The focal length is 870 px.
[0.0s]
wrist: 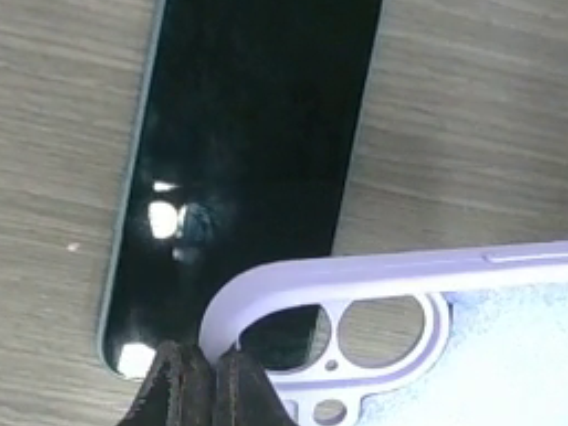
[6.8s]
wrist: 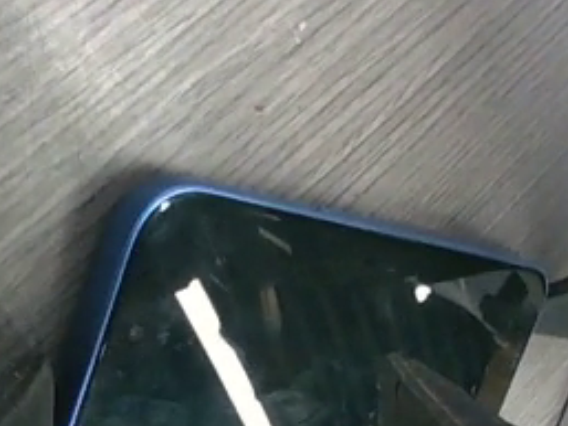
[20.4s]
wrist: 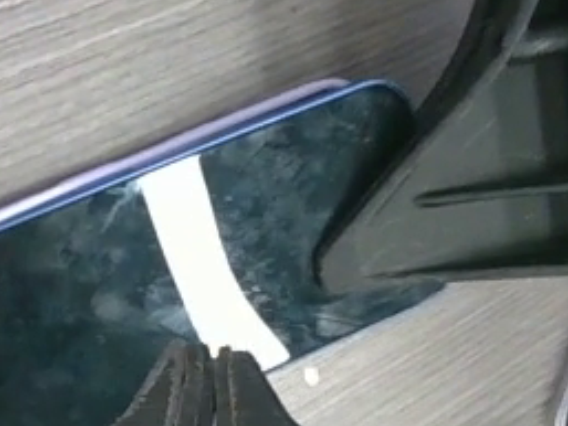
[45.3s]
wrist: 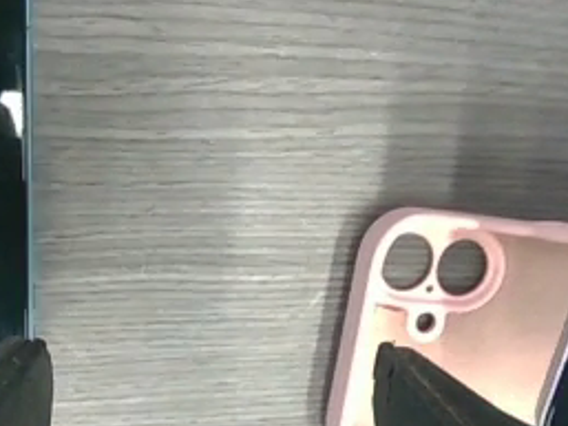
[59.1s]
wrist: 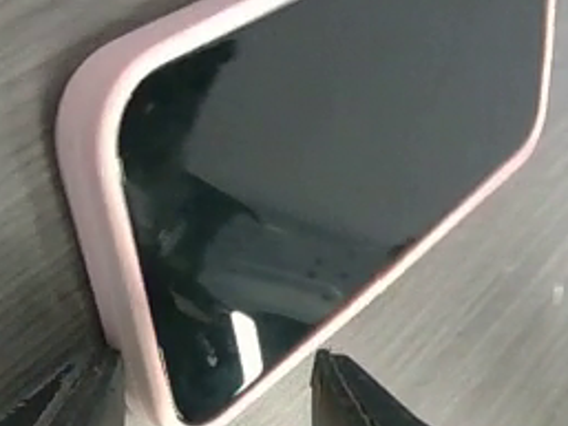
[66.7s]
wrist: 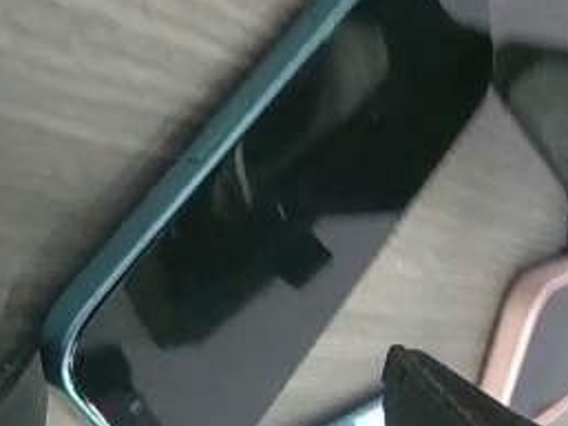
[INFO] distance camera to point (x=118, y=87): 149 mm
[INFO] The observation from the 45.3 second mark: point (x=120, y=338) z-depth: 217 mm
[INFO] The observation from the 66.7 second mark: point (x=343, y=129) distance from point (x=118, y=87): 62 mm
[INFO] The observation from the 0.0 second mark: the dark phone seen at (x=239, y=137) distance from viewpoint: 277 mm
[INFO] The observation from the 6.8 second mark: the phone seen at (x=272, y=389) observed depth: 178 mm
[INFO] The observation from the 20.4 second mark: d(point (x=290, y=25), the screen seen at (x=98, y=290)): 106 mm
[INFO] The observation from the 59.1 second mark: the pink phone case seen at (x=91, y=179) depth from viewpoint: 131 mm
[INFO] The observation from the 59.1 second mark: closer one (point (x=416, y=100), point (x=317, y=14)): point (x=317, y=14)
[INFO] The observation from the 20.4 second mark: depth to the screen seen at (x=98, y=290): 238 mm
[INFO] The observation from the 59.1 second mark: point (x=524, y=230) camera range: 290 mm
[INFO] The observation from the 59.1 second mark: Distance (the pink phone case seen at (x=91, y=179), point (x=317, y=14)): 55 mm
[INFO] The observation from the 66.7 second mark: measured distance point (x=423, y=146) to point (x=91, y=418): 114 mm
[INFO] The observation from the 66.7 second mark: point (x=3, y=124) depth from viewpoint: 132 mm
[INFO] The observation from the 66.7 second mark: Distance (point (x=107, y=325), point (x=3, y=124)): 42 mm
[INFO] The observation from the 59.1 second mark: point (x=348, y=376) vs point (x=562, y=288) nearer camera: point (x=348, y=376)
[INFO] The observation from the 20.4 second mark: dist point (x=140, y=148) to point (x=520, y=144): 108 mm
